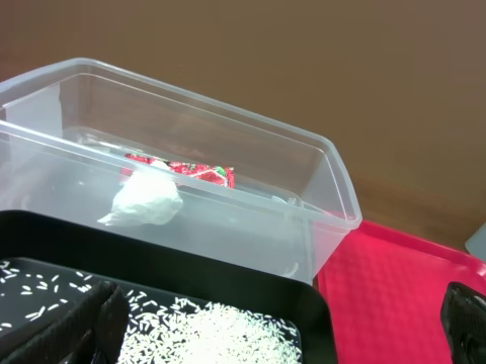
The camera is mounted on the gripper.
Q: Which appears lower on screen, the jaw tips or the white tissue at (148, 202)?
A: The jaw tips.
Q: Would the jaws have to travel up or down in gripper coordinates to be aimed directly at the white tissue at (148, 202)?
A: Down.
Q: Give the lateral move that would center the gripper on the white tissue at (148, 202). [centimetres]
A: 10.7 cm to the left.
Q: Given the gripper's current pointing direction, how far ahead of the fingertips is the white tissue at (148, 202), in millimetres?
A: 153 mm.
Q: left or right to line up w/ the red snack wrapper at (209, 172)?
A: Left.
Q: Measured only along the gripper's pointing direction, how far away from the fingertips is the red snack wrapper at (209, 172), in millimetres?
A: 311 mm.
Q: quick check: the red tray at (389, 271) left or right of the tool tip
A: Right.
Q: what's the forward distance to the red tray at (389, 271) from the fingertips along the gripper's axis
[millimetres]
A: 250 mm.
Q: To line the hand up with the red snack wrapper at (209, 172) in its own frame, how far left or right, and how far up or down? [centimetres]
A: 9.7 cm to the left; 10.0 cm down.
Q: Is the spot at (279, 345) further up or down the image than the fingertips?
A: Down.
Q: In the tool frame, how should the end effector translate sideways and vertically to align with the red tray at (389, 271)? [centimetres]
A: 13.0 cm to the right; 20.8 cm down.
